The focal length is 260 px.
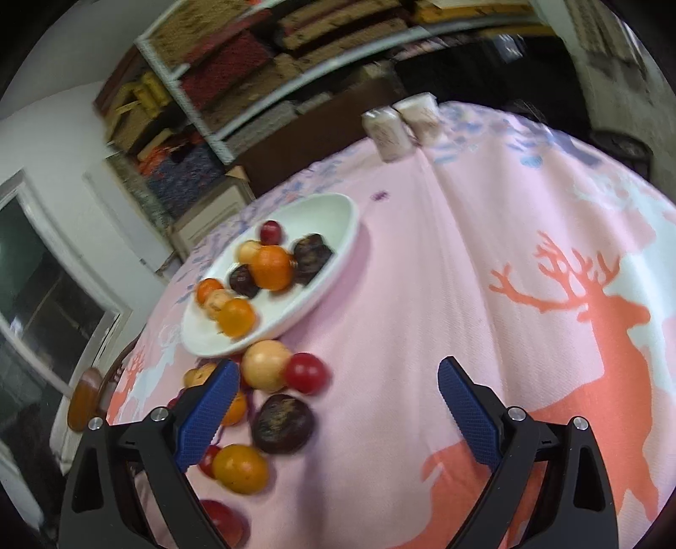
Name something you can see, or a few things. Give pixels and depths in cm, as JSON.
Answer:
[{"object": "plate", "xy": [338, 210], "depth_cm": 30.0}]

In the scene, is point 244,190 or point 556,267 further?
point 244,190

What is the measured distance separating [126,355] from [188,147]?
126.2 centimetres

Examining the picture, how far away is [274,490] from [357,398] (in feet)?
0.285

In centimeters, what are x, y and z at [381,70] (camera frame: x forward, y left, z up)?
(87.7, -19.2, 100.7)

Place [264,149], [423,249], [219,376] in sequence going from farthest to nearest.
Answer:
[264,149] > [423,249] > [219,376]

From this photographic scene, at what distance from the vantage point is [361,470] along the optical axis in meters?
0.117

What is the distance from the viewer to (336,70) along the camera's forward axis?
0.916m

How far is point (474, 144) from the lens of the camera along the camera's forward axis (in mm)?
295

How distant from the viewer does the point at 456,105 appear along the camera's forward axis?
1.508 ft

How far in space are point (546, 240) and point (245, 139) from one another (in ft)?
4.437

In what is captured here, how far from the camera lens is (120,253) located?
1.060 meters

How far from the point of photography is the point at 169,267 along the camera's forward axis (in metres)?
1.371

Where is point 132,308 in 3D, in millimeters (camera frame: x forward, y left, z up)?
(1079, 1125, -111)

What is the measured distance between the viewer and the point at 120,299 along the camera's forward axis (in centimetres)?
102.4

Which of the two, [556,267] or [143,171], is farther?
[143,171]

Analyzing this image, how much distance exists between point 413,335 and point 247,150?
1.274 m

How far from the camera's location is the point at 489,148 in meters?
0.261
